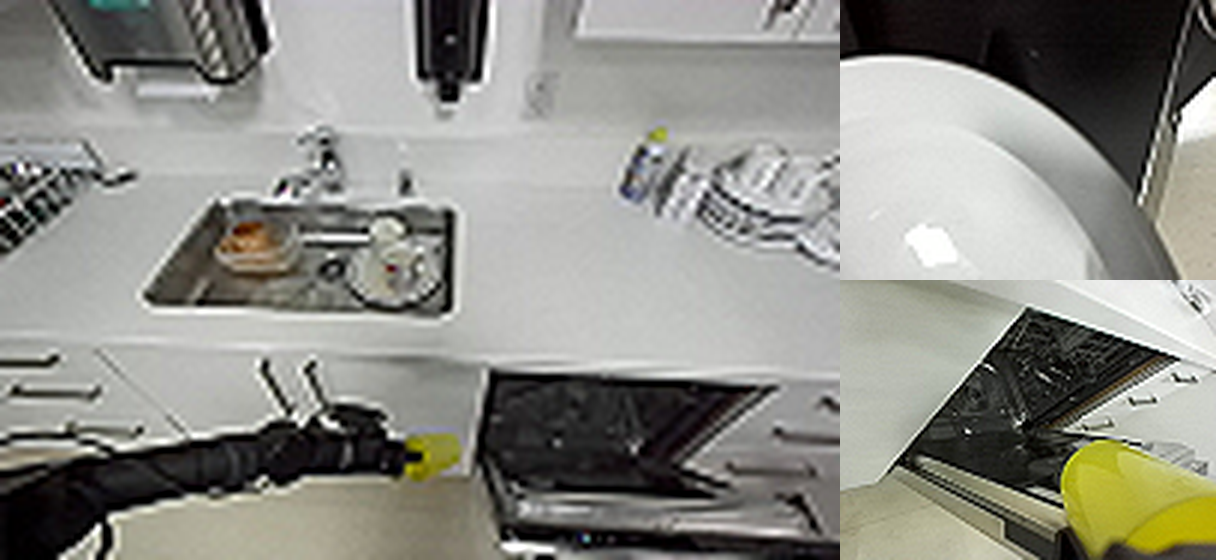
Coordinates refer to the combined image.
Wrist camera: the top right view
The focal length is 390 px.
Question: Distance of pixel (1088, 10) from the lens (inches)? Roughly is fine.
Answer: About 16 in from the camera.

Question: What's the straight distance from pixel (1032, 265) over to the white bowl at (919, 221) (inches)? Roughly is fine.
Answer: It comes to 2 in.

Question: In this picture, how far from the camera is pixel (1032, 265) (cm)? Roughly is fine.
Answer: Roughly 14 cm.

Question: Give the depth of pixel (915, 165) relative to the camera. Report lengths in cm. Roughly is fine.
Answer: Around 15 cm.

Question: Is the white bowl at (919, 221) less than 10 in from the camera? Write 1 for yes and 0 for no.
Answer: 1

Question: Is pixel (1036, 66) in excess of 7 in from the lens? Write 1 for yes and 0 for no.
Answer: 1

